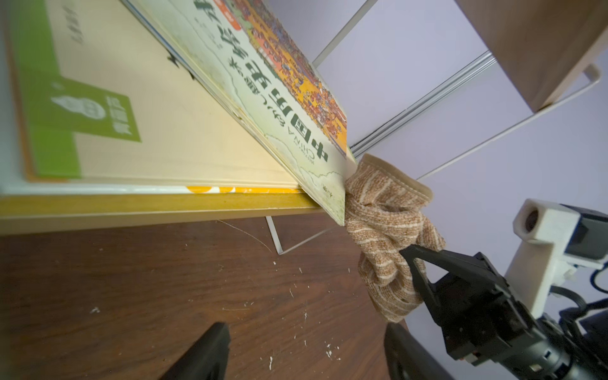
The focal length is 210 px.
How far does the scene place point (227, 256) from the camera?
27.3 cm

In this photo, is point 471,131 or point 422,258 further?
point 471,131

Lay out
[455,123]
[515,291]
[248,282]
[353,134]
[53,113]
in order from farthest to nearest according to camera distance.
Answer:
[353,134] → [455,123] → [248,282] → [515,291] → [53,113]

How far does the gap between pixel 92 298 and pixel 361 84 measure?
659 millimetres

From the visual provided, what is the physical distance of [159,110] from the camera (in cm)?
9.7

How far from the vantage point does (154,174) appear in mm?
84

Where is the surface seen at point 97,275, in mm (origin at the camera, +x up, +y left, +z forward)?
(-69, 175, 180)

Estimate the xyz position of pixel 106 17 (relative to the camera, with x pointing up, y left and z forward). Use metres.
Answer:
(0.073, 0.089, 0.096)

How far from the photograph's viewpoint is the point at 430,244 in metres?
0.20

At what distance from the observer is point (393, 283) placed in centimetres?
21.5

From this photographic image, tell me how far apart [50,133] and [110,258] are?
17.2cm

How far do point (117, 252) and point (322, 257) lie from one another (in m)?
0.32

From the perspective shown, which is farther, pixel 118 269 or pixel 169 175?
pixel 118 269

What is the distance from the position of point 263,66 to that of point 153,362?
252 millimetres

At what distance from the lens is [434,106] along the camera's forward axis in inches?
27.18

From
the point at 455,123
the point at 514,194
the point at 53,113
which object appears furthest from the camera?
the point at 455,123

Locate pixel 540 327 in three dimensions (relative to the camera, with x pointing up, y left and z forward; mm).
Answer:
(-98, -180, 160)

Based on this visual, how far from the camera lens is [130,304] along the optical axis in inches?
7.38

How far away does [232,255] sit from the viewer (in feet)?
0.92

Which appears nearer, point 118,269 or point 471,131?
point 118,269

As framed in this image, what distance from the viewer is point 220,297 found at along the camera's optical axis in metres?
0.25

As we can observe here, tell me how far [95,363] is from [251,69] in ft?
0.78

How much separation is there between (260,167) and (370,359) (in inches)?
17.35
